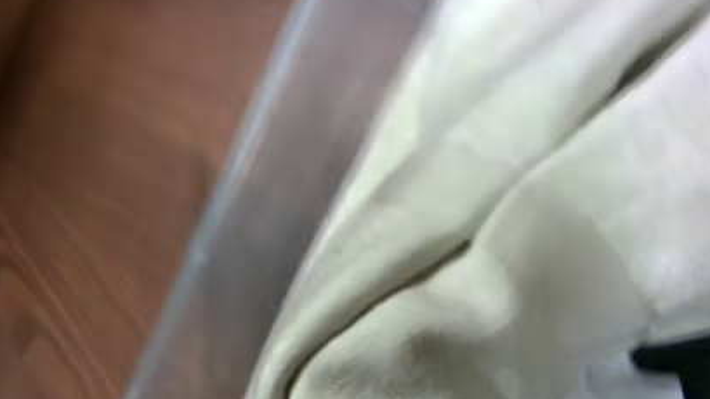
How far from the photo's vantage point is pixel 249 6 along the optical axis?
18.30 inches

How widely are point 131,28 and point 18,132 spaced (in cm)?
22.8

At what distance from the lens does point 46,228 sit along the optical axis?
0.575m

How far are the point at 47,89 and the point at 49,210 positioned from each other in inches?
6.30

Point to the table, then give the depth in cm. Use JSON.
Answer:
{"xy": [0, 181], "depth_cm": 66.2}

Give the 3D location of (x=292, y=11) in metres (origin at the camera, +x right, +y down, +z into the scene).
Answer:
(-0.048, -0.143, 0.435)

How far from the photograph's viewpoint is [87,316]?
494mm

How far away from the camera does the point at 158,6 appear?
54.4cm

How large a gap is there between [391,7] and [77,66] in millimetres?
408

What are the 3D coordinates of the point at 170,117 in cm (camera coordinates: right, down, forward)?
(-16.2, -7.2, 49.1)

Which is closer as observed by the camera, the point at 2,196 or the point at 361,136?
the point at 361,136

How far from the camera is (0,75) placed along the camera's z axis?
0.737 metres

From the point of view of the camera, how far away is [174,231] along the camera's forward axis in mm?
450

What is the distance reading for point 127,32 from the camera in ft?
1.862

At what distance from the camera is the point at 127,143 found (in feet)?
1.711

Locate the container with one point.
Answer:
(243,233)

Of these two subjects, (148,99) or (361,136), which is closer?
(361,136)

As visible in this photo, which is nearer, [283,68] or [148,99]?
[283,68]

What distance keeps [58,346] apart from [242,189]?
0.265 meters
